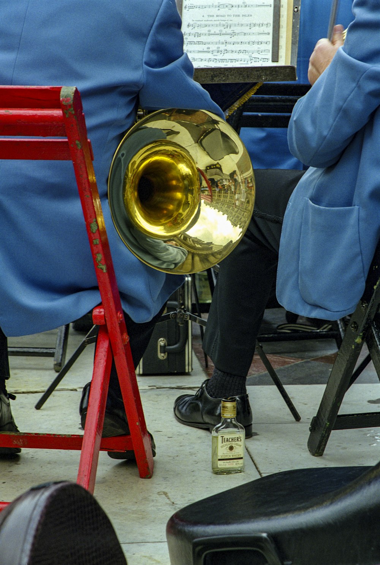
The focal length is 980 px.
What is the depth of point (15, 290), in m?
1.79
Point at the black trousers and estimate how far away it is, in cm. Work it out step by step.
Position in the image: (248, 277)
Opposite edges: (221, 369), (279, 169)
Size in pixels = sqrt((279 - 221)^2 + (369 - 169)^2) = 208 px
Actual size: about 48.8 cm
Distance from the camera = focal length * actual size / size in pixels = 980 * 48.8 / 208 = 229.9 cm
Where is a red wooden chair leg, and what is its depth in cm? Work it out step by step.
Position in the image: (95, 412)
Opposite edges: (85, 487), (105, 326)
Size in pixels = sqrt((105 - 85)^2 + (487 - 326)^2) = 162 px
Actual size: about 27.6 cm
Distance from the camera = focal length * actual size / size in pixels = 980 * 27.6 / 162 = 167.0 cm
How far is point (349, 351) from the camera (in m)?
2.03
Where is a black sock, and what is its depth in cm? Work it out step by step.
Position in the image: (225, 384)
Opposite edges: (206, 384), (245, 384)
Size in pixels = 245 - 206 = 39 px
Actual size: about 9.2 cm
Distance from the camera = focal length * actual size / size in pixels = 980 * 9.2 / 39 = 231.2 cm
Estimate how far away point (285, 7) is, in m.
2.69
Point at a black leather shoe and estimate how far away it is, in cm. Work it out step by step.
Position in the image: (112, 421)
Opposite edges: (83, 386), (153, 456)
Size in pixels = sqrt((153 - 83)^2 + (456 - 386)^2) = 99 px
Actual size: about 20.3 cm
Distance from the camera = focal length * actual size / size in pixels = 980 * 20.3 / 99 = 200.9 cm
